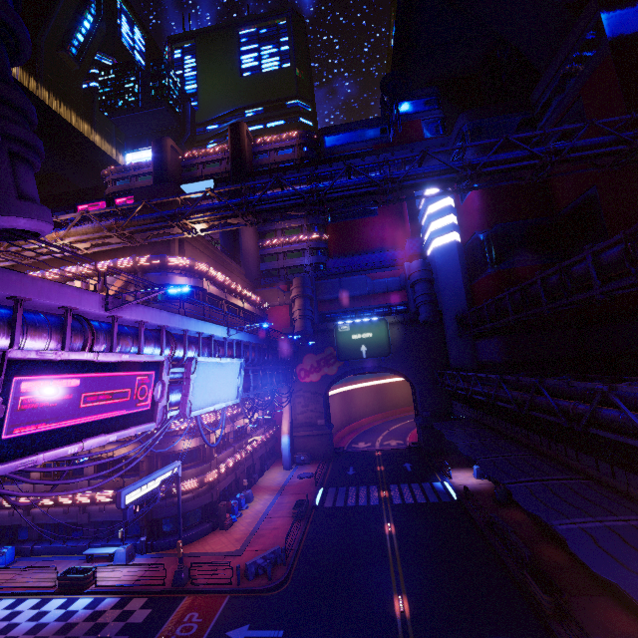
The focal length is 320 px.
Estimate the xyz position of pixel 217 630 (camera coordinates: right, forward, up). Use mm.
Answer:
(-5125, 16156, -15778)

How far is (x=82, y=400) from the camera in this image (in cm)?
1019

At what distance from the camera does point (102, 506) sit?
81.6ft

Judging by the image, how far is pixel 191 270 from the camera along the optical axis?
29.1 metres

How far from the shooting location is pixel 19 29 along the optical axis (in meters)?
8.87

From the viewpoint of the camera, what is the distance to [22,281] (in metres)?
8.86

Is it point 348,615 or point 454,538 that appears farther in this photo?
point 454,538

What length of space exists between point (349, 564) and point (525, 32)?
70.7 meters

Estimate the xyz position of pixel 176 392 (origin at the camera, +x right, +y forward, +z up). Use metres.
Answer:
(-7.72, 17.33, -3.98)

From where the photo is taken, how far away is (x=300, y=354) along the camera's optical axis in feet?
152

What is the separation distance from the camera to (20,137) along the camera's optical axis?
860 centimetres

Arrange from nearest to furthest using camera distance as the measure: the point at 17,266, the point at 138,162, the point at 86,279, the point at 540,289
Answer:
the point at 540,289, the point at 86,279, the point at 17,266, the point at 138,162

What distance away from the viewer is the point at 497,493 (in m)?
26.3

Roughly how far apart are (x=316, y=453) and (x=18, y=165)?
42406mm

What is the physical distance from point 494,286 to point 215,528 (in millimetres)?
36060

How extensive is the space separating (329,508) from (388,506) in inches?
206

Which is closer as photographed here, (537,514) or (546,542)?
(537,514)

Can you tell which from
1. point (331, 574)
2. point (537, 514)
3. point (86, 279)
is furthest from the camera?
point (86, 279)

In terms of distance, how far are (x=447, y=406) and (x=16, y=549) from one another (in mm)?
45250

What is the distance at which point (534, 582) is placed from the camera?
52.0ft

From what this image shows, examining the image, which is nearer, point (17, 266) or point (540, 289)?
point (540, 289)

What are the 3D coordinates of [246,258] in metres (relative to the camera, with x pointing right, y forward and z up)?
(-11.86, 52.34, 9.90)

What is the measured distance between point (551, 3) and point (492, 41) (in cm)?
2243
